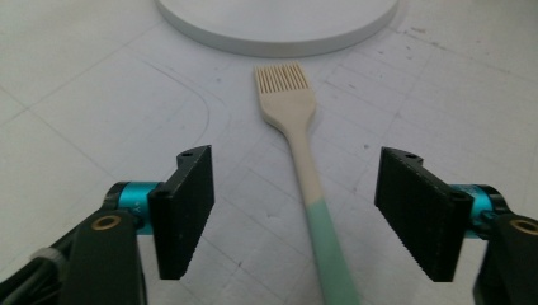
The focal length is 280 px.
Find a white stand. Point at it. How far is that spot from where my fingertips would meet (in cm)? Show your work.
Where the fingertips would meet: at (292, 170), depth ≈ 11.4 cm
White stand: at (254, 28), depth ≈ 18.7 cm
Ahead = object depth - fingertip depth = 18.7 - 11.4 = 7.3 cm
Right of the fingertips ≈ -2.0 cm
Down from the fingertips ≈ -9.2 cm
Straight-line distance = √(ahead² + right² + down²) = √(7.3² + (-2.0)² + (-9.2)²) = 11.9 cm
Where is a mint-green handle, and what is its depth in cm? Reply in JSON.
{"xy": [339, 289], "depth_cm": 11.2}
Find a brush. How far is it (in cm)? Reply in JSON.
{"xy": [284, 92], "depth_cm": 16.8}
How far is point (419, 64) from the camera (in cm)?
18.7
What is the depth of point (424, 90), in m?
0.173
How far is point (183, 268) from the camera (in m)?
0.074
